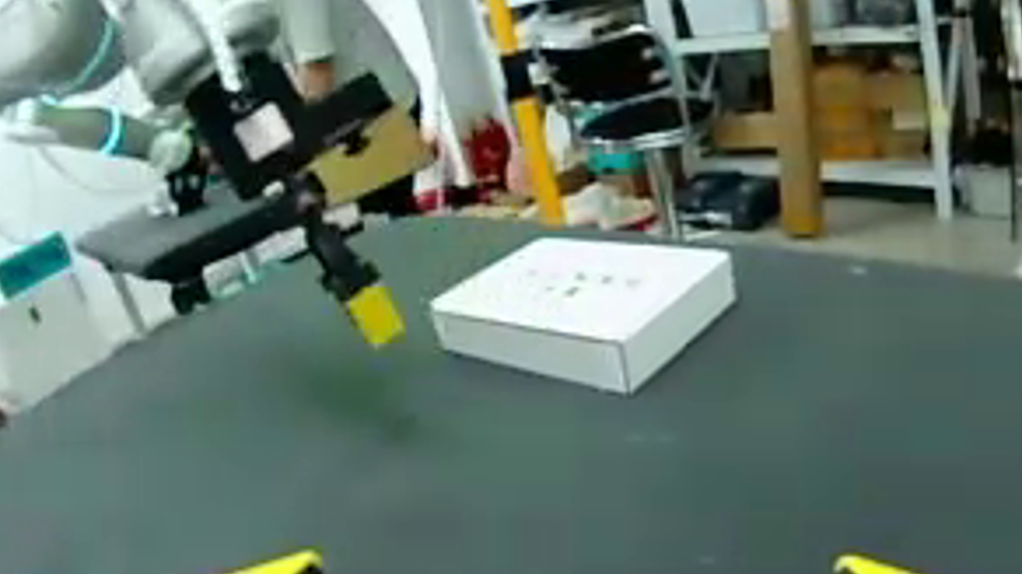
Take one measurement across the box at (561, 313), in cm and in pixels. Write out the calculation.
True size ≈ 22.3 cm
Edge pixels: (432, 304), (711, 324)
Size in pixels = √((711 − 432)² + (324 − 304)²) = 280 px
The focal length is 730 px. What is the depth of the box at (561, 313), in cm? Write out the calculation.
Depth = focal length × true size ÷ size in pixels = 730 × 22.3 ÷ 280 = 58.1 cm
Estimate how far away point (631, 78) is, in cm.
180.7
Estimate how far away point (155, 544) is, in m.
0.431
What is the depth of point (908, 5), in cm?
226.6
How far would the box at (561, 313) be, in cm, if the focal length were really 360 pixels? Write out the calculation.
Depth = focal length × true size ÷ size in pixels = 360 × 22.3 ÷ 280 = 28.7 cm
